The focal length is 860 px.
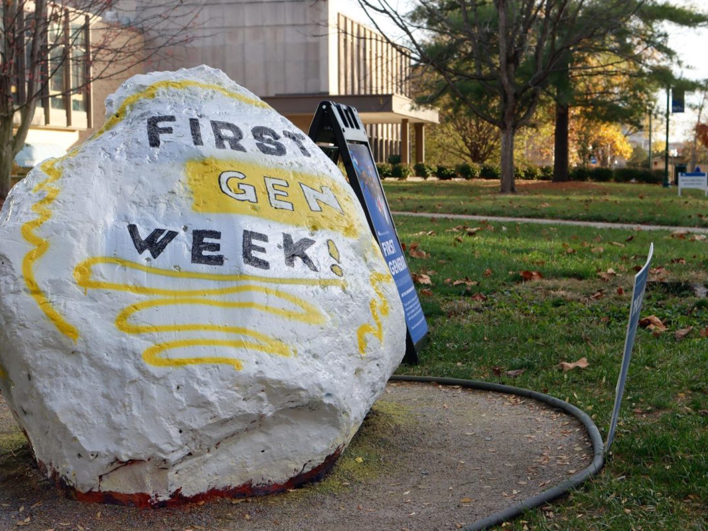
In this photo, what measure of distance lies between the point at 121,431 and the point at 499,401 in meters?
2.69

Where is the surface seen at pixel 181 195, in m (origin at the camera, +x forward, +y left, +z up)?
(4.06, 0.81, 0.33)

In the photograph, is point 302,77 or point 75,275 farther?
point 302,77

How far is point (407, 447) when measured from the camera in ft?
15.1

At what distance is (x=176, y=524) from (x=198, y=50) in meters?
55.8

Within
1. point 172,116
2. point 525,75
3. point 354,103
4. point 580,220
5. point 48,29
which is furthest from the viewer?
point 354,103

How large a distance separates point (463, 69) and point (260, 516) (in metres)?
31.0

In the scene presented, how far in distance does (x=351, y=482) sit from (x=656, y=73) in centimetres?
2718

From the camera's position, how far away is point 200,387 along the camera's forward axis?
356cm

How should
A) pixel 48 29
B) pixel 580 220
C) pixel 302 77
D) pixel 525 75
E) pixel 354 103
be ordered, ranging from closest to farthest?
pixel 580 220 < pixel 48 29 < pixel 525 75 < pixel 354 103 < pixel 302 77

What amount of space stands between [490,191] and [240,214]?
24.5m

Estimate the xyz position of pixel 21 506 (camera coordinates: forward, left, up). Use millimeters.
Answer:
(3812, 1476, -1071)

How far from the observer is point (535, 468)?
168 inches

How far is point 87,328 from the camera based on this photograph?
358 cm

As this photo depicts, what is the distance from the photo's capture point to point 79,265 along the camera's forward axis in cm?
374

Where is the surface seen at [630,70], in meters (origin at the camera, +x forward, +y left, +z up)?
(31.06, -9.91, 7.00)

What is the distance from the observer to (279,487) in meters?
3.97

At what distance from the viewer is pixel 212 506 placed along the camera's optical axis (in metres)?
3.79

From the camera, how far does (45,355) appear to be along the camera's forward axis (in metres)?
3.60

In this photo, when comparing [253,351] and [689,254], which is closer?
[253,351]

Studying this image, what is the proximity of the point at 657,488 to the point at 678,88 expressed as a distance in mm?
26848

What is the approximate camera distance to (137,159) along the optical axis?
13.7 ft

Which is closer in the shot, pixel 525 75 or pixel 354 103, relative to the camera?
pixel 525 75
